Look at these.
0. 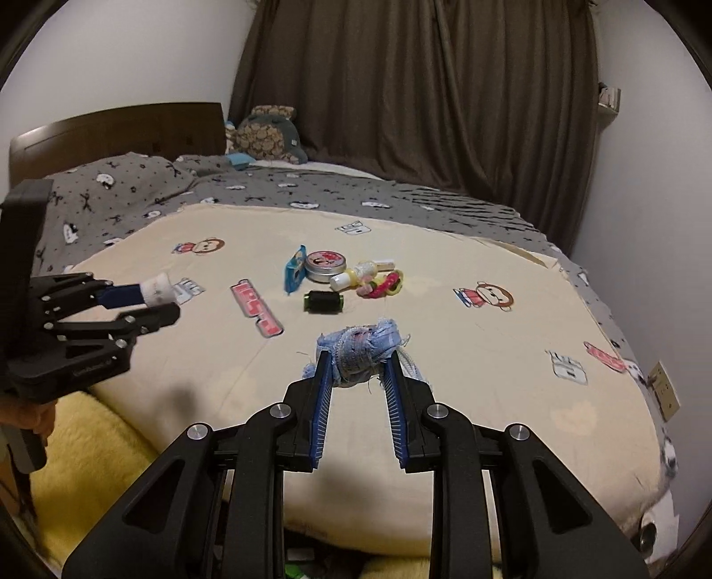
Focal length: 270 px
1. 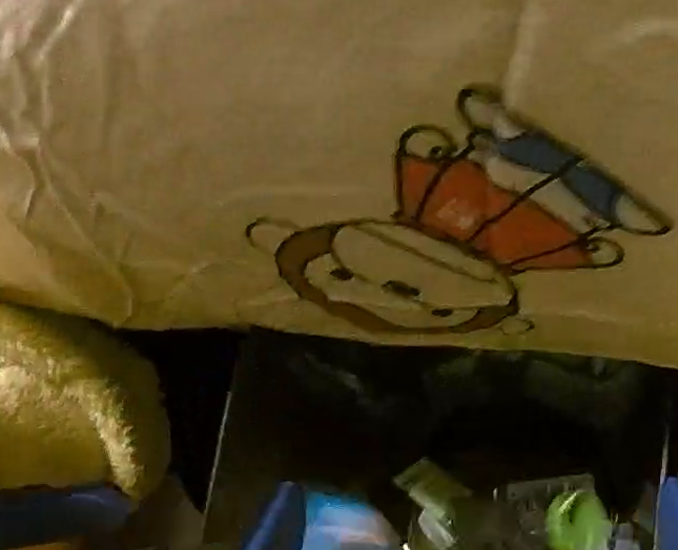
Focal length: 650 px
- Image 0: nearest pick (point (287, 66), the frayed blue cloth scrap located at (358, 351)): the frayed blue cloth scrap located at (358, 351)
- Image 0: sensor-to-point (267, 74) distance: 1444mm
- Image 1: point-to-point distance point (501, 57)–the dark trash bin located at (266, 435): 224mm
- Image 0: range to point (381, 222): 701mm
